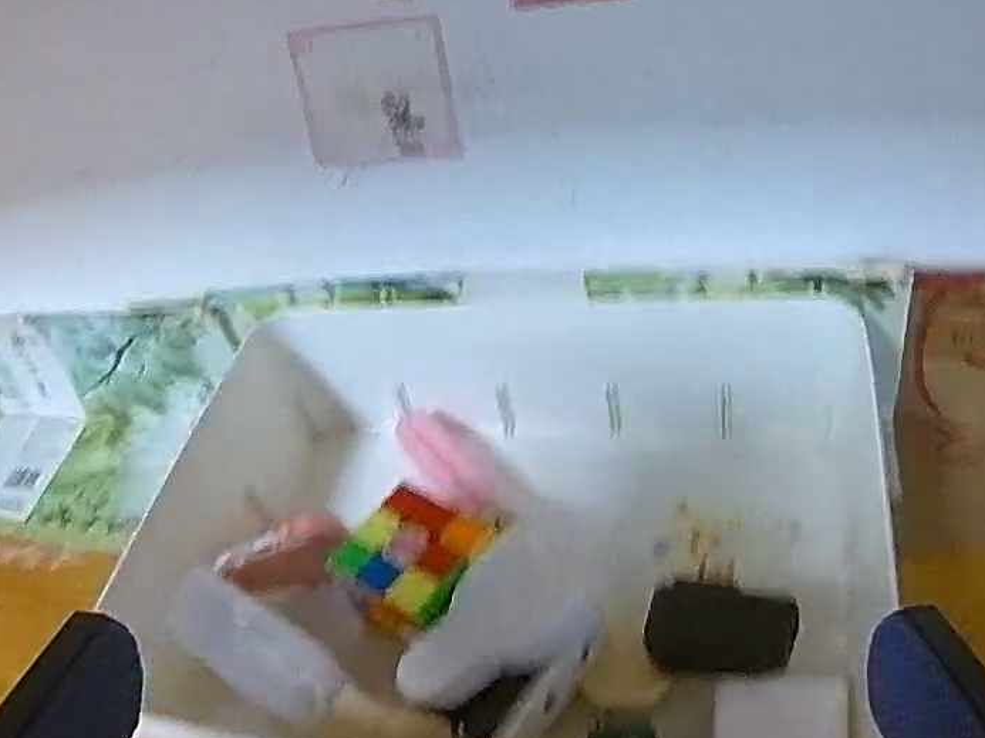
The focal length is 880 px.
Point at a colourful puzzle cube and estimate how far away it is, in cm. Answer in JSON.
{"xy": [418, 551], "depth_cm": 36.7}
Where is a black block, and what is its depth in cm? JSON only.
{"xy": [719, 629], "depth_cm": 31.7}
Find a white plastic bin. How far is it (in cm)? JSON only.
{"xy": [866, 384], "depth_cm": 35.3}
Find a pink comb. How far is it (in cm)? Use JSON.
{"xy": [454, 455], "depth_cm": 45.2}
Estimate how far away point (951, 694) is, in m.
0.084
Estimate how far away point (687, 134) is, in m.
0.358
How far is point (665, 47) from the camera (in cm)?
33.4
